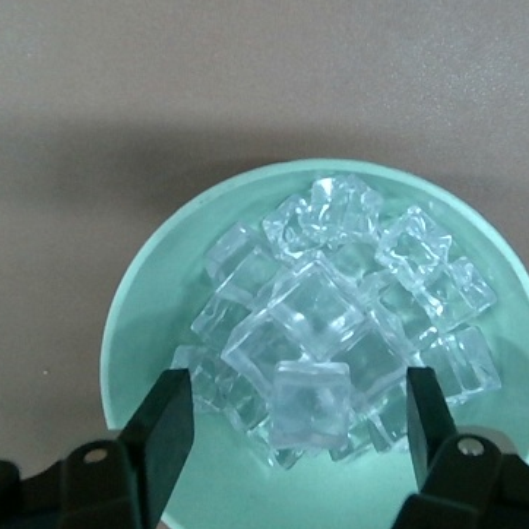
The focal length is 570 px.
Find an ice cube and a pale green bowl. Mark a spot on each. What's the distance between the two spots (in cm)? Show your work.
Ice cube: pixel (414, 244), depth ≈ 18.6 cm
Pale green bowl: pixel (230, 493), depth ≈ 19.2 cm
Difference in the image plane ≈ 10.6 cm
Depth difference = 19.2 − 18.6 = 0.6 cm
Total distance = √(difference in the image plane² + depth difference²) = √(10.6² + 0.6²) = 10.6 cm
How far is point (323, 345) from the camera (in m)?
0.190
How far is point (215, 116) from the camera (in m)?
0.212
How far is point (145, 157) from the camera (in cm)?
21.5
